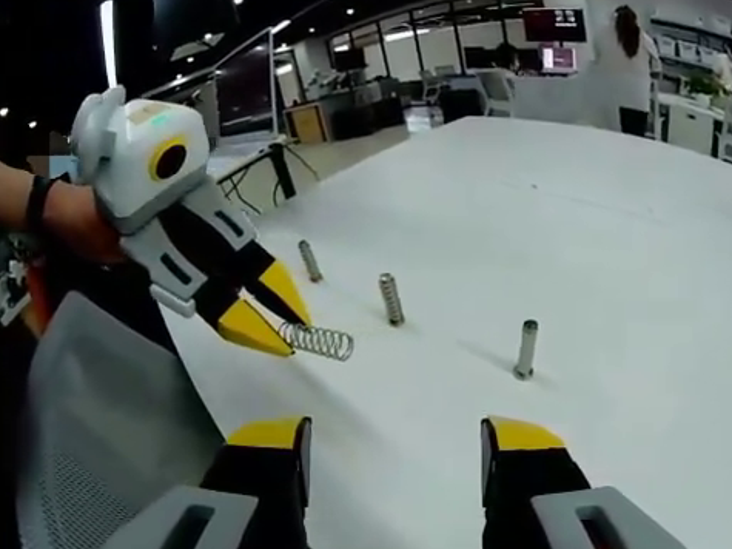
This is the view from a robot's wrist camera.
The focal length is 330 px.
(1) If I'm looking through this camera, how far away is the surface at [537, 295]? No need to be exact. Answer in a sentence.
Solution: That's 0.31 m.
(2) Estimate the distance from the camera to the surface at [313, 124]. No need to be exact. Answer in a sentence.
Solution: The camera is 4.99 m from the surface at [313, 124].
(3) quick check: the surface at [221, 222] or the surface at [589, 323] closer to cam? Answer in a sentence.
Solution: The surface at [221, 222] is closer.
(4) What's farther from the viewpoint: the surface at [349, 34] or the surface at [301, 357]? Tell me briefly.
Solution: The surface at [349, 34], by depth.
(5) Along the viewing direction, how far away is the surface at [344, 39]? No need to be exact. Tell me briefly.
Solution: Around 5.09 m.
(6) I'm wondering how far the surface at [301, 357] is from the surface at [221, 222]. No need to be exact. Answer in a sentence.
Solution: It comes to 0.17 m.
(7) How far are the surface at [313, 124] and the surface at [589, 323] from each other? No need to be exact. Tell me briefly.
Solution: Straight line: 5.49 m.
